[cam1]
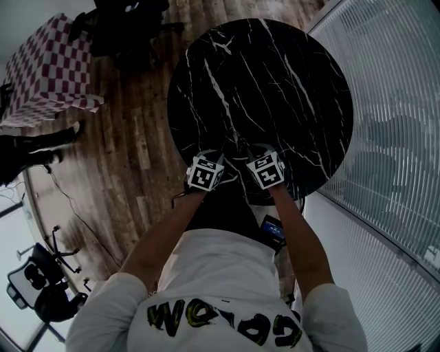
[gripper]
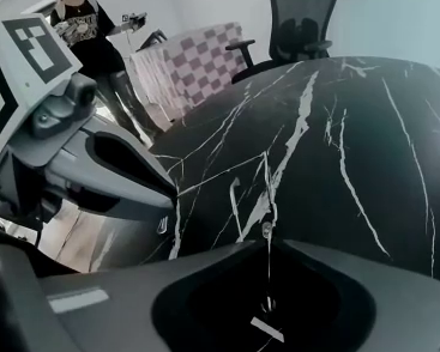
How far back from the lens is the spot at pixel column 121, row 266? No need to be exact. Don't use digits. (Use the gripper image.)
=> One hundred ninety millimetres.
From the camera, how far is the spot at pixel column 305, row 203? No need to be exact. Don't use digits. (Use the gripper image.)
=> One hundred fifty-five millimetres.
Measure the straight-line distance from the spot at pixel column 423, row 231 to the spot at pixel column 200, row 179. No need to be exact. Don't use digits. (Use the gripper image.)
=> Two hundred thirty-seven millimetres.
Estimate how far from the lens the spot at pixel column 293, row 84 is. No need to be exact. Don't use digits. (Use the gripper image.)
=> Two hundred ninety-nine millimetres.
